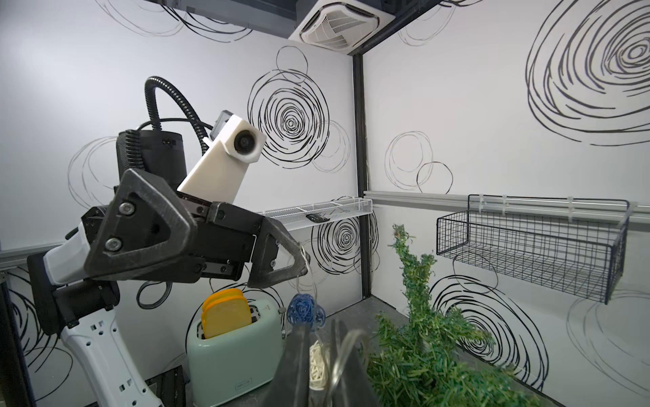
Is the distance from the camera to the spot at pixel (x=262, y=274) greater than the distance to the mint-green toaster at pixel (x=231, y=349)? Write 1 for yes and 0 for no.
0
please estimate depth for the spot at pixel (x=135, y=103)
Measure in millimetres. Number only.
576
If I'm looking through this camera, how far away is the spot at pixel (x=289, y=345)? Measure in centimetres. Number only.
7.8
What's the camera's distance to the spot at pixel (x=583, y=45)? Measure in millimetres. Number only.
440
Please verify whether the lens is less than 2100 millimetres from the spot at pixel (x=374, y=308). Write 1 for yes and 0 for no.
1
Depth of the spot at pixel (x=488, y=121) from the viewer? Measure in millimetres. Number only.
589
